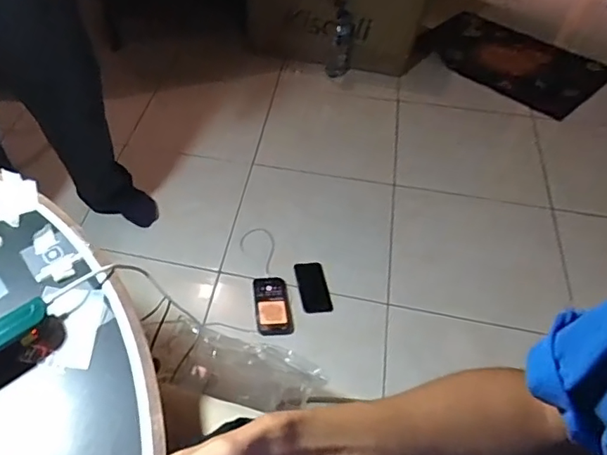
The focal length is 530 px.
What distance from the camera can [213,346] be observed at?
37.59 inches

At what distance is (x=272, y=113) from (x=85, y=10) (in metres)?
0.76

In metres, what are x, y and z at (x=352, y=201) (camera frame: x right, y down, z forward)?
(0.121, -0.071, 1.486)

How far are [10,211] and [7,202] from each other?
0.02m

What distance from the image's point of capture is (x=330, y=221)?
1461 mm

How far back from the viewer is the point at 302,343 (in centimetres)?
116.2

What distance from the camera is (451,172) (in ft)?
5.16

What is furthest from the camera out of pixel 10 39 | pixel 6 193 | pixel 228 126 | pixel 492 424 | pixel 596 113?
pixel 596 113

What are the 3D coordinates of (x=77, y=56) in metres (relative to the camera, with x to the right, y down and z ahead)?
(-0.449, -0.342, 0.989)

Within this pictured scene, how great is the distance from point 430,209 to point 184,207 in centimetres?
65.8

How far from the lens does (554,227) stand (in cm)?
151.4

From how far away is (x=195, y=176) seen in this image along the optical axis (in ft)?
4.59

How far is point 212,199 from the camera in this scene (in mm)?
1387

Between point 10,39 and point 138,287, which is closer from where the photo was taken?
point 10,39

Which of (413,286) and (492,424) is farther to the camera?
(413,286)

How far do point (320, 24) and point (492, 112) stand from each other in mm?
613

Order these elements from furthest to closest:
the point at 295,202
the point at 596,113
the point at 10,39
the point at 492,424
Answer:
the point at 596,113
the point at 295,202
the point at 10,39
the point at 492,424

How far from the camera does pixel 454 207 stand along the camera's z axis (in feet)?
4.96

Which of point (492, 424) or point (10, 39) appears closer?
point (492, 424)

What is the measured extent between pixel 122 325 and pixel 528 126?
1583 mm

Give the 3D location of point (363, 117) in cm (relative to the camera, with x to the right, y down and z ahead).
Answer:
(17.8, -34.7, 173.9)

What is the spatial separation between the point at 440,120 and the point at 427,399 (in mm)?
1398

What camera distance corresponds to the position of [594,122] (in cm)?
182.9
